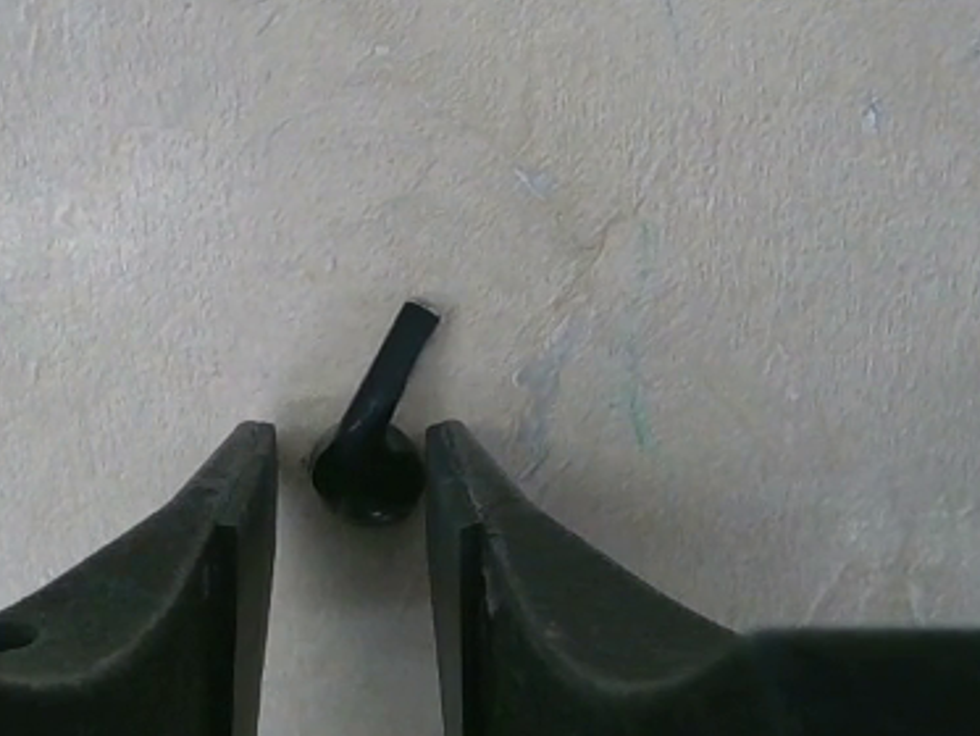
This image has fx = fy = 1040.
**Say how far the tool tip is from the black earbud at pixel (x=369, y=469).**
0.2 inches

